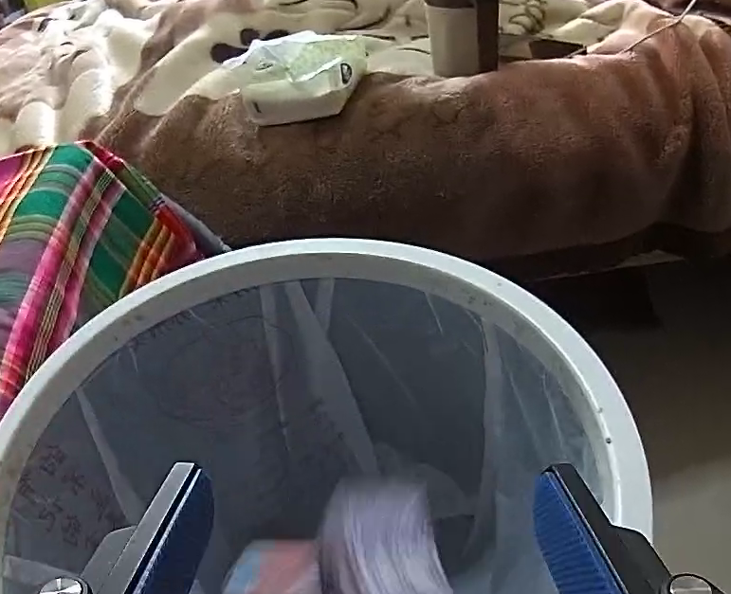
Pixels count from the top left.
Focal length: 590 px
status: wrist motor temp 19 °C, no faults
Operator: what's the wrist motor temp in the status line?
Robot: The wrist motor temp is 19 °C.
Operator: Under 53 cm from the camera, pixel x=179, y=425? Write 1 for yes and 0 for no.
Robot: 1
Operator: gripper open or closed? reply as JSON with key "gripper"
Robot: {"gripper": "open"}
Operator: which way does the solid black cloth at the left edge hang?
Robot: The cloth at the left isn't solid black, it's a multicoloured plaid with pink, green and orange.
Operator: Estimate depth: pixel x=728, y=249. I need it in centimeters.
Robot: Roughly 57.6 cm
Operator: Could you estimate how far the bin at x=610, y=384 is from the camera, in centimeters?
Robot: Roughly 18.1 cm
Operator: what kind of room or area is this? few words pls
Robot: bedroom, beside a bed
